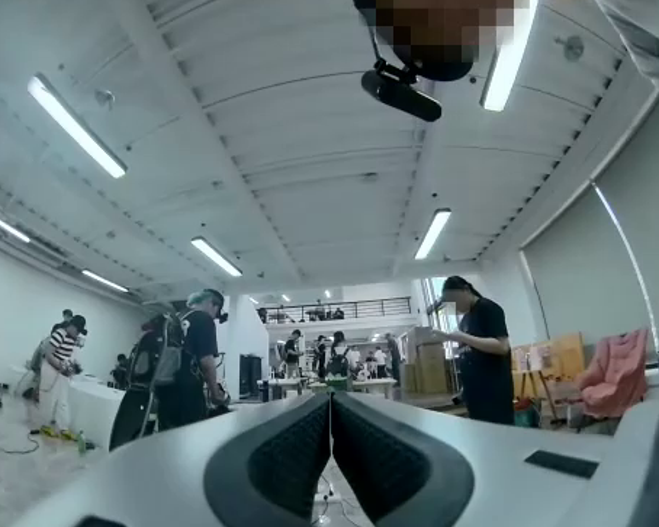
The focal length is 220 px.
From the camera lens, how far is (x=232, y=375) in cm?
388.1

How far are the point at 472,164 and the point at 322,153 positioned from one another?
163.8 centimetres

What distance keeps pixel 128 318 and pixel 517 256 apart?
26.259ft

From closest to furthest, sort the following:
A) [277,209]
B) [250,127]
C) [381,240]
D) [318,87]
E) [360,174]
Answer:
1. [318,87]
2. [250,127]
3. [360,174]
4. [277,209]
5. [381,240]

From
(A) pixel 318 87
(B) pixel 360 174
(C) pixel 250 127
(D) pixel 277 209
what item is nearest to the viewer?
(A) pixel 318 87

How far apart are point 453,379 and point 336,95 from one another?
5.220 m

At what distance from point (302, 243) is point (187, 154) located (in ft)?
6.739

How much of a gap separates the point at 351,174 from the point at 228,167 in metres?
1.258

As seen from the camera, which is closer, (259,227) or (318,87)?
(318,87)

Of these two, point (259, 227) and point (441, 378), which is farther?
point (441, 378)

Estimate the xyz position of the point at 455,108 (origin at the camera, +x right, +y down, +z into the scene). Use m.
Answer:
(1.067, -1.361, 1.561)

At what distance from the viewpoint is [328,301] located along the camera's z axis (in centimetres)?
491.7

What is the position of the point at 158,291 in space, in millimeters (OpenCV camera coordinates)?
(-3929, 560, 4289)

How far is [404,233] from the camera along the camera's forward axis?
10.590ft

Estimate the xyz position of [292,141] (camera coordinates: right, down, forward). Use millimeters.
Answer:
(-335, -1124, 1892)

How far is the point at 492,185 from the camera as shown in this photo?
7.770ft

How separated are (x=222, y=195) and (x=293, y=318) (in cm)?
326.9

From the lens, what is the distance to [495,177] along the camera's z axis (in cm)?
225.5

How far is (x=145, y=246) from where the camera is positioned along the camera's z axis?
115.12 inches

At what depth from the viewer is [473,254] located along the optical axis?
412.5 centimetres

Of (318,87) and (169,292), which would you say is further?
(169,292)

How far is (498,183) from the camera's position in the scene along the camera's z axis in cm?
233.5

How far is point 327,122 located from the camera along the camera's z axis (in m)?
1.746
